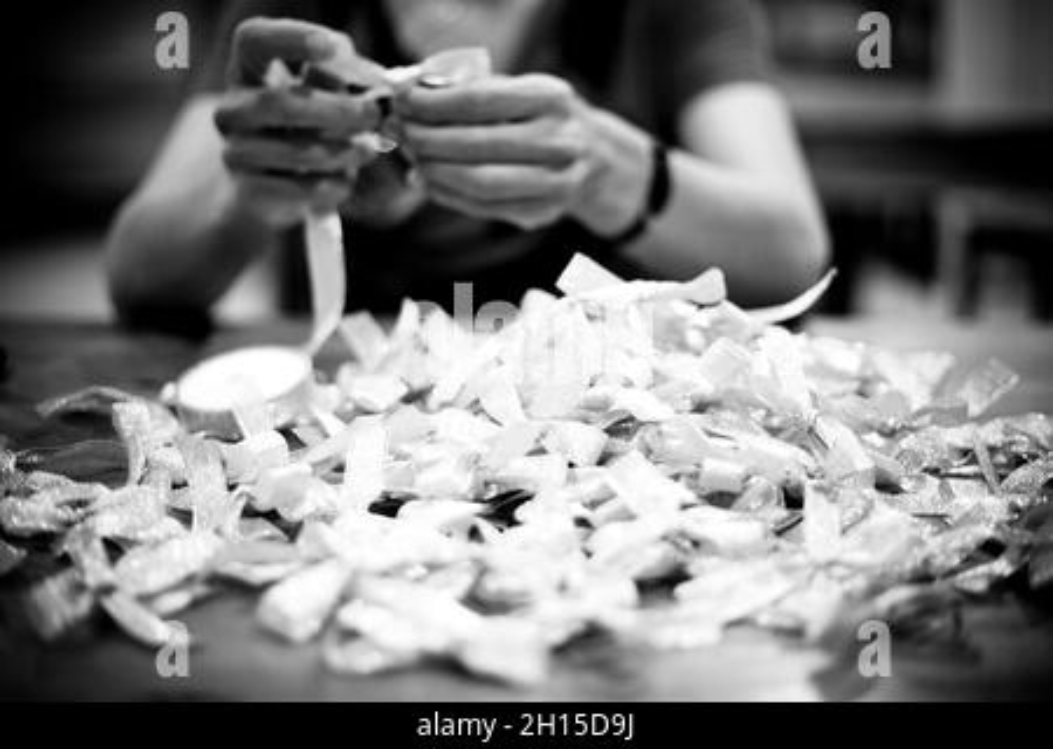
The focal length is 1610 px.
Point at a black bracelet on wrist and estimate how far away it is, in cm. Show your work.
Position in the image: (654, 195)
Opposite edges: (632, 242), (668, 150)
Apparent size = √((668 − 632)² + (242 − 150)²) = 99 px
Real size ≈ 5.5 cm
Depth = focal length × real size / apparent size = 1610 × 5.5 / 99 = 89.4 cm
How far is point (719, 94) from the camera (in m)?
1.042
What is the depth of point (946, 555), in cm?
55.3
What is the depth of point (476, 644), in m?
0.512
